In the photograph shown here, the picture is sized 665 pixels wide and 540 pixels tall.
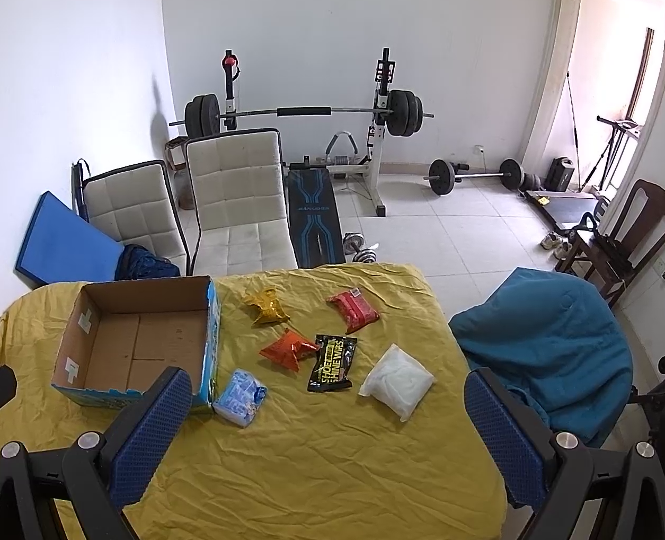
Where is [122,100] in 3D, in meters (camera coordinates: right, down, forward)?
(-1.055, -0.866, 1.241)

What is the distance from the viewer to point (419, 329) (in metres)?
0.672

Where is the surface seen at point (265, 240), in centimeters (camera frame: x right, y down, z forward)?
(-27.7, -12.4, 134.1)

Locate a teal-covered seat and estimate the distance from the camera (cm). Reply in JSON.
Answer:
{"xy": [552, 346], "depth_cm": 65.0}

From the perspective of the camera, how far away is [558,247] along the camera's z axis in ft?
6.659

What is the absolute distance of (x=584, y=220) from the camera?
6.494 feet

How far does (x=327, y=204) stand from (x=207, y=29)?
1.476 meters

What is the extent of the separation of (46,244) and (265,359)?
2.682 ft

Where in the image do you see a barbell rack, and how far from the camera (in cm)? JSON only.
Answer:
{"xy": [304, 112], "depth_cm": 183.8}

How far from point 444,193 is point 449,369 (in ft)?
6.707

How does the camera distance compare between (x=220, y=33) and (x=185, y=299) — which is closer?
(x=185, y=299)

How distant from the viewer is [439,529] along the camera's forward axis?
401 millimetres

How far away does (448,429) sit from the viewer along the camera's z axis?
0.524 metres

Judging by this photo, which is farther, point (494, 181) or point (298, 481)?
point (494, 181)

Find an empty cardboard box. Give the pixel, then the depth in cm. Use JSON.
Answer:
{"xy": [139, 346], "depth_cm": 61.1}

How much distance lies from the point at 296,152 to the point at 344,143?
14.01 inches

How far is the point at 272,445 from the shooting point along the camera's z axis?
502 mm

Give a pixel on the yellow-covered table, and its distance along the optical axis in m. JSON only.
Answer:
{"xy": [330, 472], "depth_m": 0.478}

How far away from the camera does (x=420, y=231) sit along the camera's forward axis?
2113 mm

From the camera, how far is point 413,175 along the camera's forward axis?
2678mm

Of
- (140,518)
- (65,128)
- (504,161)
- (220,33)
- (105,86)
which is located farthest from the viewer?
(504,161)
